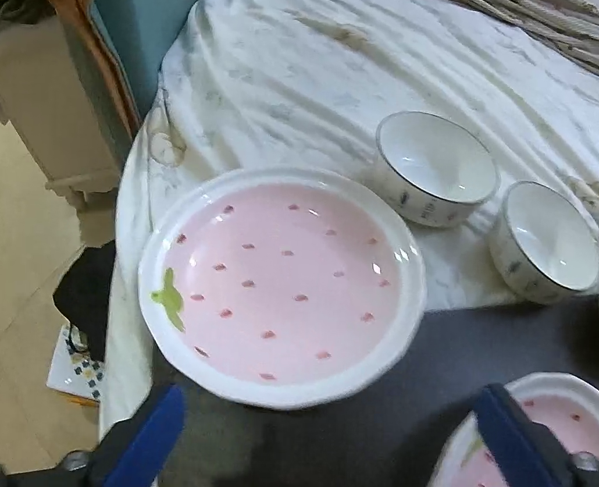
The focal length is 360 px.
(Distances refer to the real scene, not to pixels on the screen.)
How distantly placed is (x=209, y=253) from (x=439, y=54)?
0.455m

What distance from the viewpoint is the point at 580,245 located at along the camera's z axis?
0.862ft

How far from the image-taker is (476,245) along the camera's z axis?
0.968 feet

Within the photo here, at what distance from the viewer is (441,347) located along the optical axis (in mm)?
242

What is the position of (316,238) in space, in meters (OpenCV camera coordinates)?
(0.013, -0.004, 0.286)

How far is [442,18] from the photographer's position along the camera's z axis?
58.3cm

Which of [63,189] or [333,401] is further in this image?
[63,189]

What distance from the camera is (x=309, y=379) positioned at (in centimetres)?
20.2

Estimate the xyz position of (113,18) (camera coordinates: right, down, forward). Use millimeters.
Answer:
(-174, -211, 249)

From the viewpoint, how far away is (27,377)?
622 mm

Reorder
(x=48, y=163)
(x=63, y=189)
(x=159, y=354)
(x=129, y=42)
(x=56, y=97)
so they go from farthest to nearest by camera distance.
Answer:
1. (x=63, y=189)
2. (x=48, y=163)
3. (x=56, y=97)
4. (x=129, y=42)
5. (x=159, y=354)

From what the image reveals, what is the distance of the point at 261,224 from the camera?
0.290m

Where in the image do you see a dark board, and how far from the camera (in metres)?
[502, 353], 0.241 metres

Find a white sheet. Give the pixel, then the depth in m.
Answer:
(327, 62), 0.411 m

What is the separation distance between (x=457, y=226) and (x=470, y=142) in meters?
0.084

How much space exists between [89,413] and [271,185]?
0.644 m

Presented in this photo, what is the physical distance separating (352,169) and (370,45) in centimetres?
22.7

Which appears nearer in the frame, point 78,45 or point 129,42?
point 78,45

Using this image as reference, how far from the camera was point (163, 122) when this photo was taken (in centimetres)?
32.6
